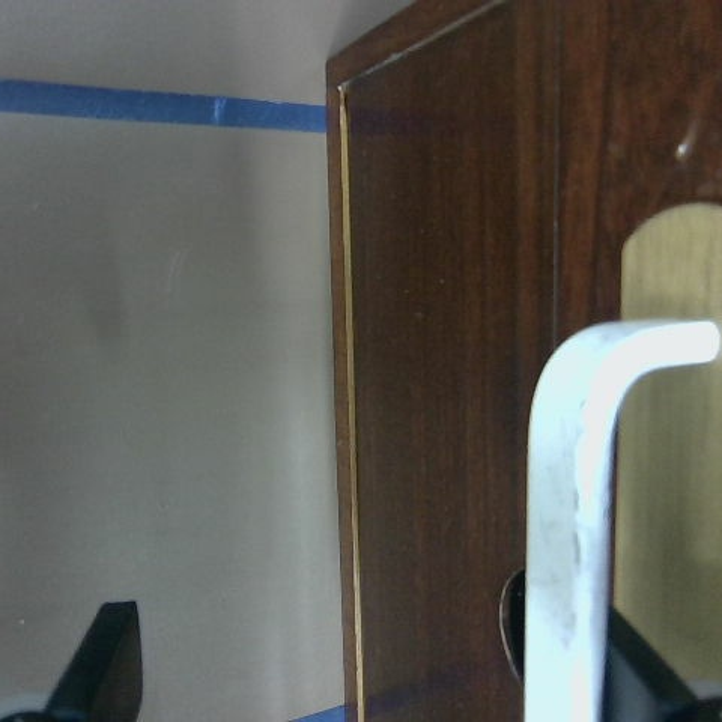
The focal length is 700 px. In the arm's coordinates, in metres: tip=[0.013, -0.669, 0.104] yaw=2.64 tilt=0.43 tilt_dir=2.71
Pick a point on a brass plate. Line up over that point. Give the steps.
Brass plate: at (691, 450)
Where the gripper would land: (208, 500)
Offset right in the picture ≈ 0.045 m
Offset up in the picture ≈ 0.043 m
Picture right, in the arm's axes = (cos(yaw), sin(yaw)) = (cos(2.64), sin(2.64)) = (-0.877, 0.481)
Picture up, in the arm's axes = (-sin(yaw), cos(yaw)) = (-0.481, -0.877)
Move = offset right * picture right + offset up * picture up = 0.045 * (-0.877, 0.481) + 0.043 * (-0.481, -0.877) = (-0.060, -0.016) m
Target = tip + move = (0.013, -0.669) + (-0.060, -0.016) = (-0.047, -0.685) m
Length of the move = sqrt((-0.060)^2 + (-0.016)^2) = 0.062 m
Lined up before the move (within 0.02 m)? 0.062 >= 0.02, so no
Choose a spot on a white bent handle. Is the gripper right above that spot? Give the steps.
White bent handle: at (591, 372)
Where the gripper would land: (208, 500)
Offset right in the picture ≈ 0.019 m
Offset up in the picture ≈ 0.058 m
Picture right, in the arm's axes = (cos(yaw), sin(yaw)) = (cos(2.64), sin(2.64)) = (-0.877, 0.481)
Picture up, in the arm's axes = (-sin(yaw), cos(yaw)) = (-0.481, -0.877)
Move = offset right * picture right + offset up * picture up = 0.019 * (-0.877, 0.481) + 0.058 * (-0.481, -0.877) = (-0.045, -0.042) m
Target = tip + move = (0.013, -0.669) + (-0.045, -0.042) = (-0.032, -0.711) m
Length of the move = sqrt((-0.045)^2 + (-0.042)^2) = 0.062 m
Lined up (within 0.02 m)? 0.062 >= 0.02, so no
